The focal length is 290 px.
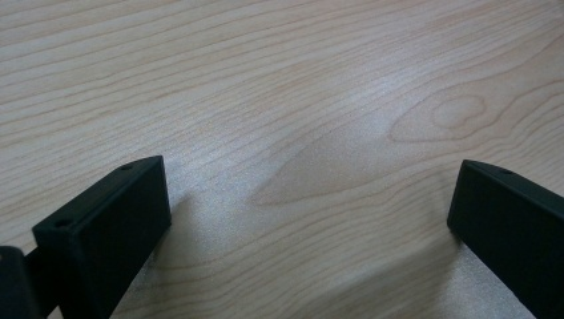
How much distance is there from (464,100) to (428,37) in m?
0.036

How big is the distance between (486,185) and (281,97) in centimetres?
7.6

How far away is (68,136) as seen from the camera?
11.1 cm

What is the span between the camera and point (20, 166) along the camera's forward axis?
4.16 inches

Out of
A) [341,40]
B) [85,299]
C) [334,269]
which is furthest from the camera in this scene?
[341,40]

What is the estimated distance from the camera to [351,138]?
110 mm

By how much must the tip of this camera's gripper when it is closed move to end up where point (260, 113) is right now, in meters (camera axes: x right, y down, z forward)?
(-0.018, -0.026, 0.001)

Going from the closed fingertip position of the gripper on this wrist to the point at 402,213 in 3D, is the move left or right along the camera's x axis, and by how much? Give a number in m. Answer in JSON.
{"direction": "right", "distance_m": 0.031}

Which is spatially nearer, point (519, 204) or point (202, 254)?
point (519, 204)

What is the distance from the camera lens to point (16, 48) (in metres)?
0.129

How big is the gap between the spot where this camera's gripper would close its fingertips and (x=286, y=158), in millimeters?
13

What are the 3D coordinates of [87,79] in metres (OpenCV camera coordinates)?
(-0.083, -0.035, 0.122)

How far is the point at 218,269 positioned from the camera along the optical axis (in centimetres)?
9.1

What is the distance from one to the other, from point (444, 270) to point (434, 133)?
0.050 meters

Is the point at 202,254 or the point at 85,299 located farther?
the point at 202,254

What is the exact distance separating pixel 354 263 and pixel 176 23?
0.130 m

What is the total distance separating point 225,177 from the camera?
0.340 feet

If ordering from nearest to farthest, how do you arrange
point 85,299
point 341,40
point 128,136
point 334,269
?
point 85,299, point 334,269, point 128,136, point 341,40

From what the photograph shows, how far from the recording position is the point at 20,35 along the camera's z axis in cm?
13.3

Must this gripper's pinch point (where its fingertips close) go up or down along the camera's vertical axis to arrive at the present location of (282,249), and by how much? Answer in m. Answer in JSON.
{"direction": "down", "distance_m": 0.021}

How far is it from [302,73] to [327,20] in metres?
0.035

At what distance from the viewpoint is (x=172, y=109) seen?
0.116 m

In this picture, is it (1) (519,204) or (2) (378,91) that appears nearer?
(1) (519,204)

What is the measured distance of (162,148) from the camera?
109 millimetres

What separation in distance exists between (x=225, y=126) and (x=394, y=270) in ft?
0.255

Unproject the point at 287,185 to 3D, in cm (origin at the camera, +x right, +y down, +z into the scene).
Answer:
(0.2, 0.9, 10.2)

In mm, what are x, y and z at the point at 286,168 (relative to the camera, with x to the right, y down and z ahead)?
(2, 3, 105)
